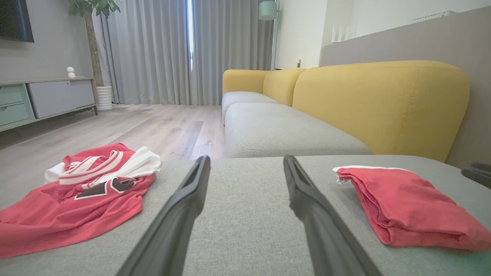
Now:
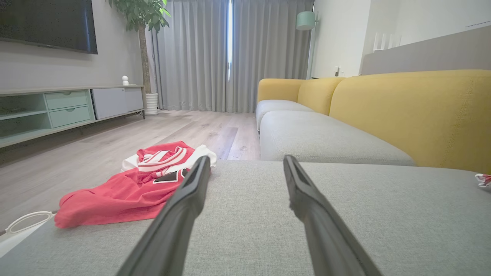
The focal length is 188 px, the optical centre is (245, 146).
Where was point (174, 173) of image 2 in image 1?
[102, 184]
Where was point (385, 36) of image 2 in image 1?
[342, 29]
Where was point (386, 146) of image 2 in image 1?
[343, 135]
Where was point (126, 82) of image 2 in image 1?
[71, 75]
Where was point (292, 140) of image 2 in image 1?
[253, 134]
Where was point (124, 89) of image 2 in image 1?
[69, 82]
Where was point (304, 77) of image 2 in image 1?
[269, 68]
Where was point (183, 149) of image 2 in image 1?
[119, 153]
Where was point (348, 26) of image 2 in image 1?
[308, 17]
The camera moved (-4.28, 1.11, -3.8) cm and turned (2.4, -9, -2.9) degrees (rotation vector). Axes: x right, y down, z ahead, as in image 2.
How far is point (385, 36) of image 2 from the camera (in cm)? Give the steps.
Same point in image 1: (342, 29)
Lens distortion: too large to triangulate
Depth by eye ≈ 162.3 cm
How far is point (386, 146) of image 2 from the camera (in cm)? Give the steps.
Same point in image 1: (343, 135)
Lens distortion: small
Corrected for the turn = (343, 135) rotated by (-2.4, 9, 2.9) degrees = (384, 148)
Shift in x = 384 − 386 = -2 px, too small to triangulate
Depth by eye ≈ 78.8 cm
